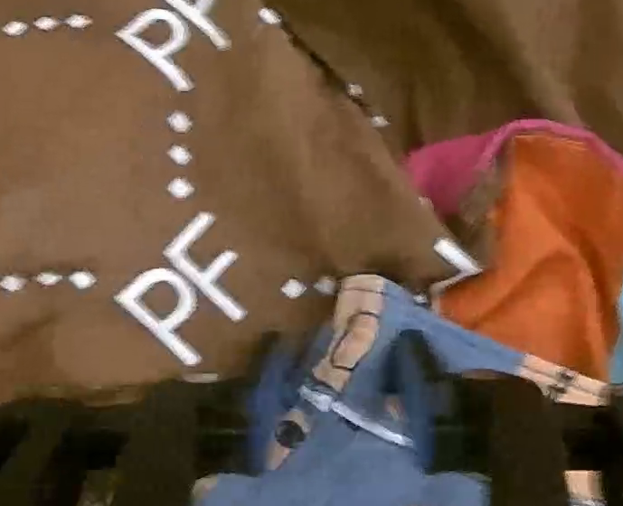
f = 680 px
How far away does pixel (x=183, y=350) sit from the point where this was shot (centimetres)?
Estimated at 16.8 centimetres.
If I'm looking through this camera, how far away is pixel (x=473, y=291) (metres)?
Its depth is about 0.168 metres.
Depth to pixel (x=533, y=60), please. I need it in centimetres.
Around 17.2 centimetres.
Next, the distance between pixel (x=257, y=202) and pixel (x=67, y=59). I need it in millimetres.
About 66 millimetres.
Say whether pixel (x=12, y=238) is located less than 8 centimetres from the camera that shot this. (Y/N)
N
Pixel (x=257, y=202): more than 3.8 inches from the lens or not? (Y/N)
Y
